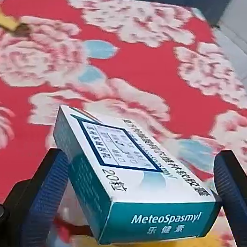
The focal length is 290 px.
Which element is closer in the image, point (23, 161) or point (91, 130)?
point (91, 130)

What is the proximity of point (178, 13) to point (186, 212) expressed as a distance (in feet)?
1.20

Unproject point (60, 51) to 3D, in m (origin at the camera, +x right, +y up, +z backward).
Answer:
(-0.070, 0.077, -0.302)

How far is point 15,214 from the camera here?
0.08 m

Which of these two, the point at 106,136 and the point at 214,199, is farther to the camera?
the point at 106,136

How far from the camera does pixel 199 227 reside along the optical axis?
0.10m

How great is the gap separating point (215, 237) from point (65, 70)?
211 mm

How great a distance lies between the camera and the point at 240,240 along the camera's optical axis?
8.4 cm

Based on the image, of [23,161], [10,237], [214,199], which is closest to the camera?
[10,237]

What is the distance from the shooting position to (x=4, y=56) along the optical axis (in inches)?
11.00

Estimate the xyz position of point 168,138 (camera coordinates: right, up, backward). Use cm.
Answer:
(4.2, -1.5, -27.3)

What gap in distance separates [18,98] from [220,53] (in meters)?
0.27

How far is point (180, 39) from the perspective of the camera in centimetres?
36.7

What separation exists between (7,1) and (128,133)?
287 mm

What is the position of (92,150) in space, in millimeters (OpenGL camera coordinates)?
(-13, -11, -115)

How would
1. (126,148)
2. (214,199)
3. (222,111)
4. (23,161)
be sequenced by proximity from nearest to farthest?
(214,199) → (126,148) → (23,161) → (222,111)

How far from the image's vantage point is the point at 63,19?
1.094ft

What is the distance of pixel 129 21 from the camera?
36.2 centimetres

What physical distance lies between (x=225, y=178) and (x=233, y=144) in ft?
0.65

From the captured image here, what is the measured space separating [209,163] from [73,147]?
17.9cm

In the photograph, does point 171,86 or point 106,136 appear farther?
point 171,86

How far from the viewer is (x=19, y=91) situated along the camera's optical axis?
0.26m

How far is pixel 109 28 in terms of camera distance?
34.4 cm
